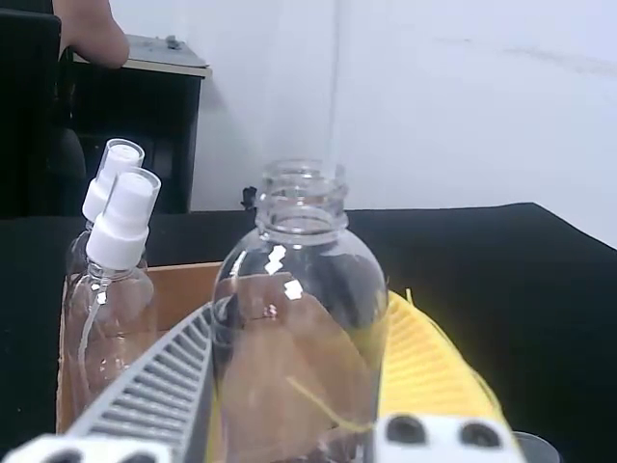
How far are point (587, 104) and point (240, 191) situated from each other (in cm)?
134.3

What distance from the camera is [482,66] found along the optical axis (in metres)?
0.858

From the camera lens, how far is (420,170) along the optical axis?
1013mm

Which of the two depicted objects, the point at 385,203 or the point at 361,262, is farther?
the point at 385,203

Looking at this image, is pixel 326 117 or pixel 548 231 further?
pixel 326 117

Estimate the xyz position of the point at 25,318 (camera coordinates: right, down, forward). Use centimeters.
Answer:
(-20.0, 6.8, 32.3)

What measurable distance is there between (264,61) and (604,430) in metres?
1.549

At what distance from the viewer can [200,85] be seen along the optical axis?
163.2 cm

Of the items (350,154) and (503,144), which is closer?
(503,144)

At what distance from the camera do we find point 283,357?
0.313 ft

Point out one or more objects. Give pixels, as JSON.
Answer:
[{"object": "cardboard box", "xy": [188, 285]}, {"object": "clear bottle", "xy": [300, 327]}]

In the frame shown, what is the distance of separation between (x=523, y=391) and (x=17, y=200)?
67.1 cm

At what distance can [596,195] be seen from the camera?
0.681m

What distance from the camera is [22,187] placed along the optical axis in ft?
2.067

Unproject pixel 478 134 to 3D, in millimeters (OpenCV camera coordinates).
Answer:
(357, -182, 874)

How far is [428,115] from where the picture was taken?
0.986 metres

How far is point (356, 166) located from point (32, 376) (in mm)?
1038

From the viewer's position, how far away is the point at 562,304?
481mm
